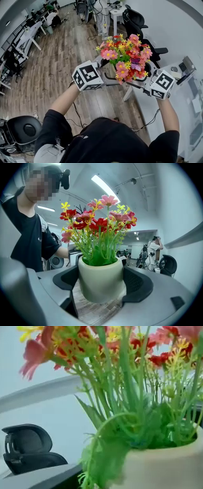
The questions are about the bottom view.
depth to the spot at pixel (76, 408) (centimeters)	135.5
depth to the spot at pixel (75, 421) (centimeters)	136.9
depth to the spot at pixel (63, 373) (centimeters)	120.8
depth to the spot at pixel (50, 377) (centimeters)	124.2
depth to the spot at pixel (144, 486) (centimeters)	5.7
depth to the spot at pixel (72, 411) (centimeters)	136.8
